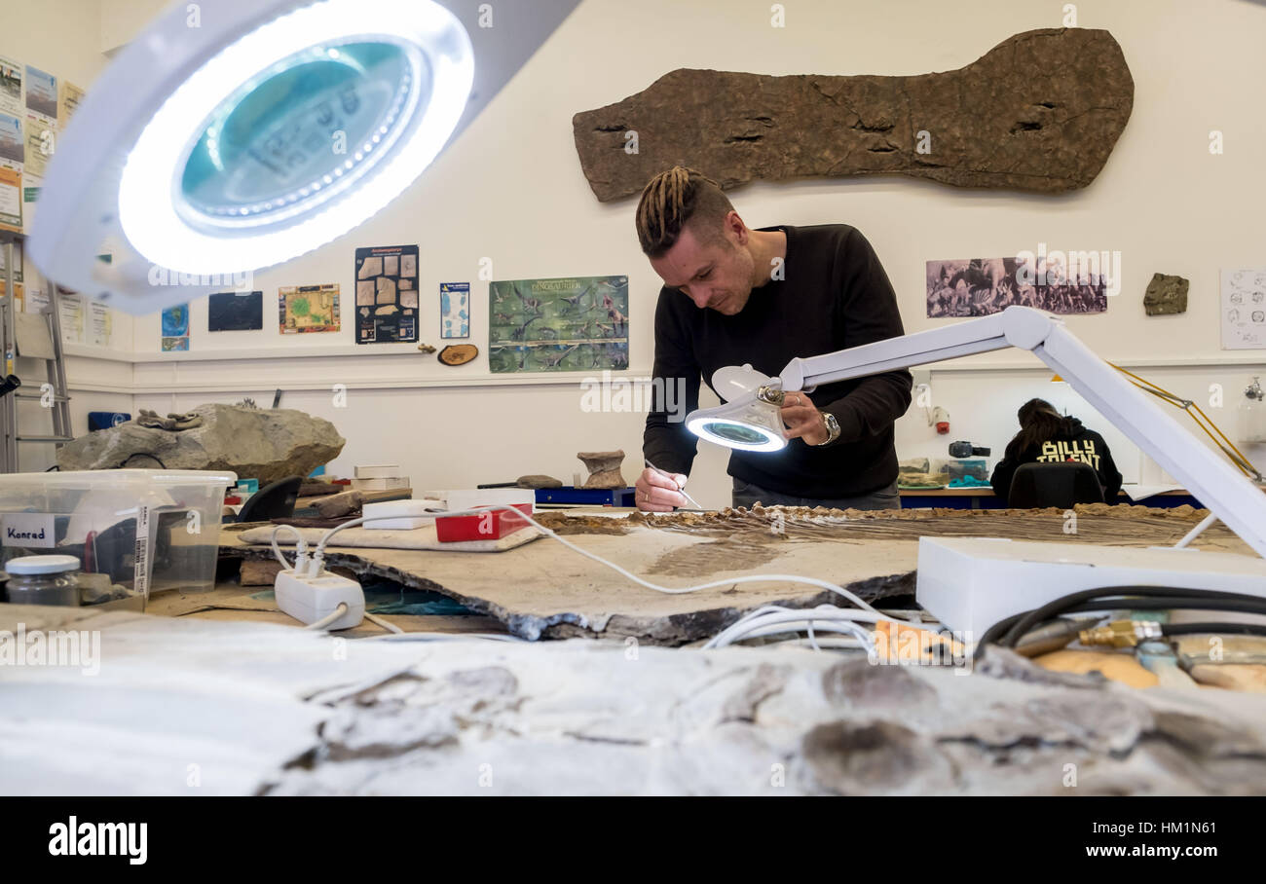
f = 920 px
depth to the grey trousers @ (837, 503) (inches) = 73.5
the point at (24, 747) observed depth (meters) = 0.558
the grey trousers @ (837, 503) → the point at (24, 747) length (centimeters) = 152.5
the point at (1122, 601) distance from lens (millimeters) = 702
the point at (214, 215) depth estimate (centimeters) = 62.8
